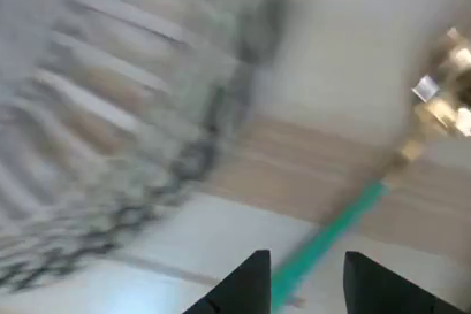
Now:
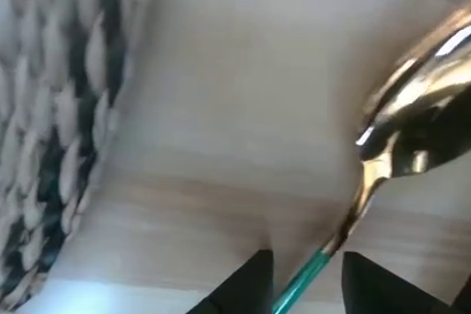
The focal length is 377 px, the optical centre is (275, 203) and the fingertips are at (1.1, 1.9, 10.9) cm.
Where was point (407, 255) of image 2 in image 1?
[451, 208]
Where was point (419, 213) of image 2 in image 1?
[465, 171]
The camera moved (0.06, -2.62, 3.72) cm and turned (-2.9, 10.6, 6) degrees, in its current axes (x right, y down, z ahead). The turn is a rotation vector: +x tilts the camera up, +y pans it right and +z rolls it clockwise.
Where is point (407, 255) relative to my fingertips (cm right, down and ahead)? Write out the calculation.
Match in image 1: (451, 208)
Lens distortion: small
Without the rotation = (451, 208) rotated by (2.9, -10.6, -6) degrees = (371, 175)
Shift in y = 175 − 255 = -80 px
Pixels from centre = 175 − 203 = -28 px
Depth = (focal length × move down − pixels from centre × move ahead) / shift = (377 × (-2.62) − (-28) × 3.72) / (-80) = (-987.74 − (-104.16)) / (-80) = -883.58 / (-80) = 11.0 cm
Right of the camera = (x − centre x) × depth / focal length = (407 − 275) × 11.0 / 377 = 3.9 cm
Down from the camera = (y − centre y) × depth / focal length = (255 − 203) × 11.0 / 377 = 1.5 cm
Offset = (right, down, depth) − fingertips = (3.9, 1.5, 11.0) − (1.1, 1.9, 10.9) = (2.8, -0.4, 0.1) cm
Between the fingers? maybe
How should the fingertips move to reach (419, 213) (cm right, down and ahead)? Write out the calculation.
Match in image 1: (465, 171)
Lens distortion: small
Without the rotation = (465, 171) rotated by (2.9, -10.6, -6) degrees = (380, 140)
Shift in y = 140 − 213 = -73 px
Pixels from centre = 140 − 203 = -63 px
Depth = (focal length × move down − pixels from centre × move ahead) / shift = (377 × (-2.62) − (-63) × 3.72) / (-73) = (-987.74 − (-234.36)) / (-73) = -753.38 / (-73) = 10.3 cm
Right of the camera = (x − centre x) × depth / focal length = (419 − 275) × 10.3 / 377 = 3.9 cm
Down from the camera = (y − centre y) × depth / focal length = (213 − 203) × 10.3 / 377 = 0.3 cm
Offset = (right, down, depth) − fingertips = (3.9, 0.3, 10.3) − (1.1, 1.9, 10.9) = (2.8, -1.6, -0.6) cm
Between the fingers? maybe
